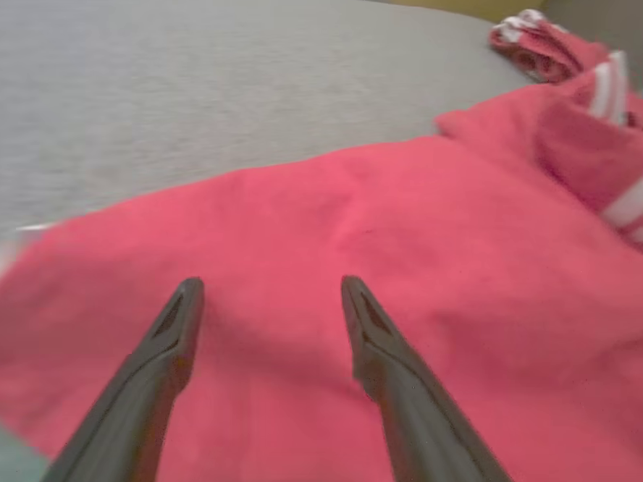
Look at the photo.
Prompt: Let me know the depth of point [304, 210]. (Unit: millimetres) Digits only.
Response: 163

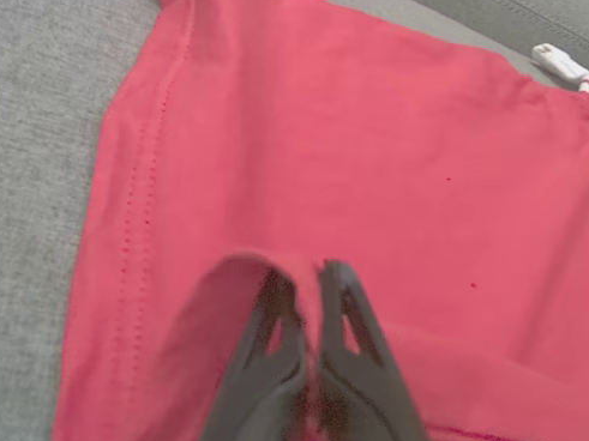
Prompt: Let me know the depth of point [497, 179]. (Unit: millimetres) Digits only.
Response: 236

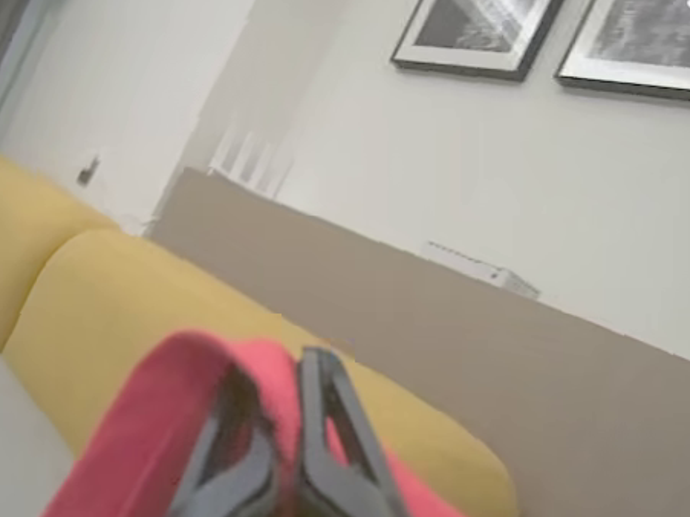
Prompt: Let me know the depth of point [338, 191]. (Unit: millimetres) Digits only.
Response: 1963

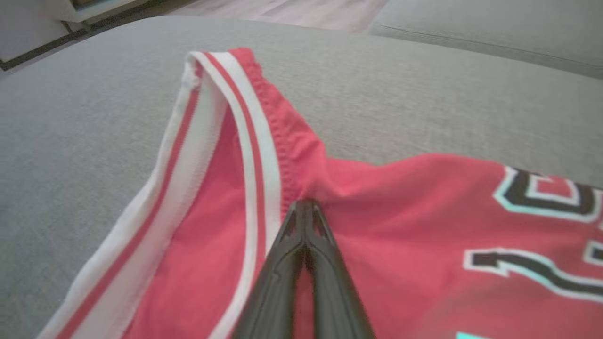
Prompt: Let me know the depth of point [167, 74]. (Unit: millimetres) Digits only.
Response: 239

